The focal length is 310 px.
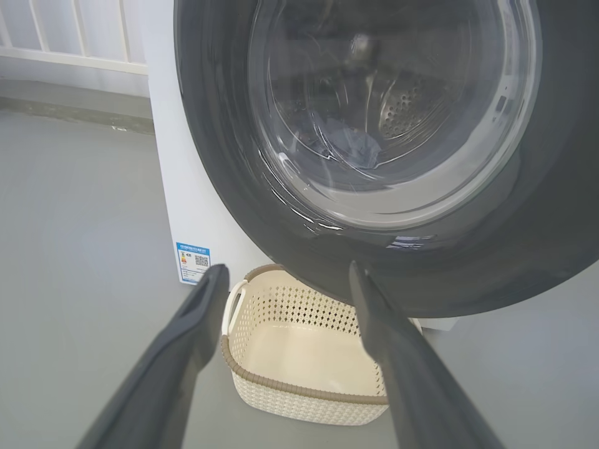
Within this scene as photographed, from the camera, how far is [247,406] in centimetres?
49.0

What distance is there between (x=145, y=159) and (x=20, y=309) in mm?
636

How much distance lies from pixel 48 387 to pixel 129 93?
1.149 meters

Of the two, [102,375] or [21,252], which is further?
[21,252]

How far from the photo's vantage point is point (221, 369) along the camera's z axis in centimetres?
52.9

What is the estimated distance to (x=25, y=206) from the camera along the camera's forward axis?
31.01 inches

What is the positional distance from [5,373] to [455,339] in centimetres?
82.2

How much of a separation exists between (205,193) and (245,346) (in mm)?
281

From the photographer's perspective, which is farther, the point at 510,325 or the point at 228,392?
the point at 510,325

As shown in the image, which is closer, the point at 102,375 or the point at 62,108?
the point at 102,375

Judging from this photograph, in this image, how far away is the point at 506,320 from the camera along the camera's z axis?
0.699 m

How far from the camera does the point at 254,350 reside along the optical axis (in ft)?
1.854

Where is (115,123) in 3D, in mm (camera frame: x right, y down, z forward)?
(-729, -402, 1172)

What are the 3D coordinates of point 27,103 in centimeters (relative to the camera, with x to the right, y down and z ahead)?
(-108.9, -48.4, 114.8)

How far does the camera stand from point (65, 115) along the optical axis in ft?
3.854

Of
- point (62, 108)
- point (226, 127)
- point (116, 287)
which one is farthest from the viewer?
point (62, 108)

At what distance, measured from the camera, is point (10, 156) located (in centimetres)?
96.9

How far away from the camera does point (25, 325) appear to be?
1.764ft

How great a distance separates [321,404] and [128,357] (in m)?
0.346

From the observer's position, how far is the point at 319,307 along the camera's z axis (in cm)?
59.8

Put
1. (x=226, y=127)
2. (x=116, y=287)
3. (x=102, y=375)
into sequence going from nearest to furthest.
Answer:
(x=226, y=127), (x=102, y=375), (x=116, y=287)

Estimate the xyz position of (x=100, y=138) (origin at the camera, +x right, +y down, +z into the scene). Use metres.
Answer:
(-0.765, -0.329, 1.133)

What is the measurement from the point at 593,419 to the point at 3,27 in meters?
2.120
